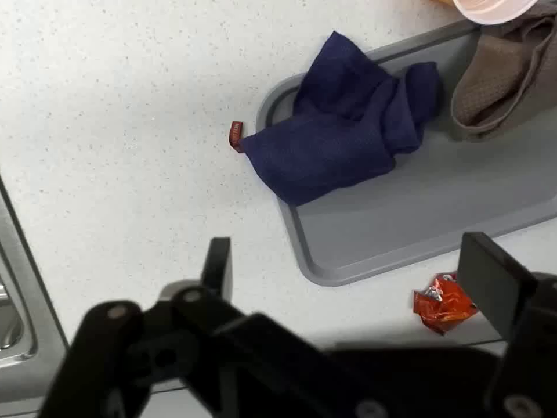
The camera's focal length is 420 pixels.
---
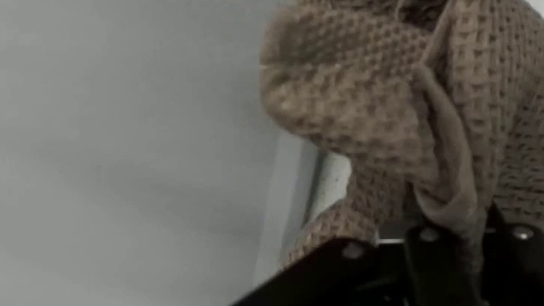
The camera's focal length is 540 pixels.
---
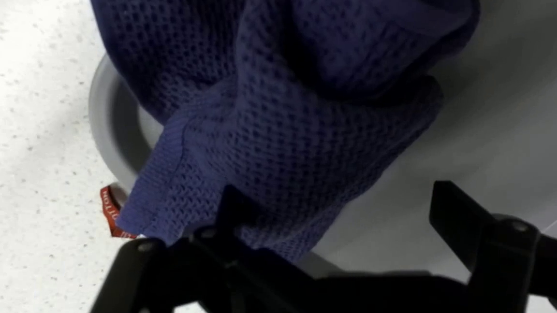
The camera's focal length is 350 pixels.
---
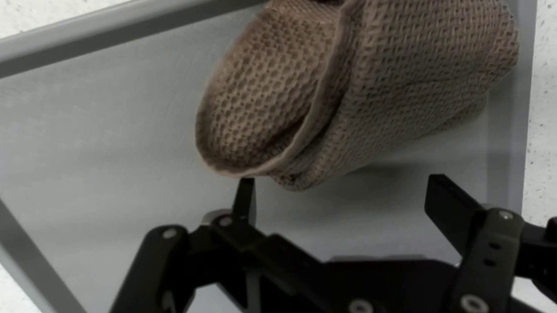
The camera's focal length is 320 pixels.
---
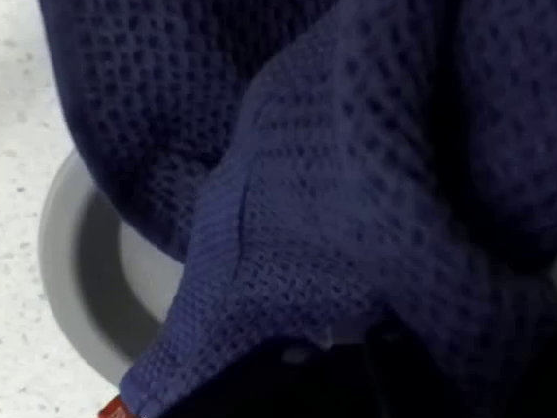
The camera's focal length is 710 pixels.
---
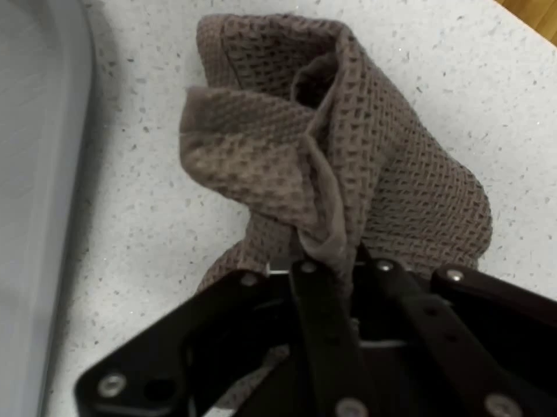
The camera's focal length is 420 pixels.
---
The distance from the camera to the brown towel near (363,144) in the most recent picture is 5.2 inches.
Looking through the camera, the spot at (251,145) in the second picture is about 11.6 inches away.
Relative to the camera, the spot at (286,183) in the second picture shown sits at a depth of 11.8 inches.
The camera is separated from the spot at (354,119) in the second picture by 5.3 inches.
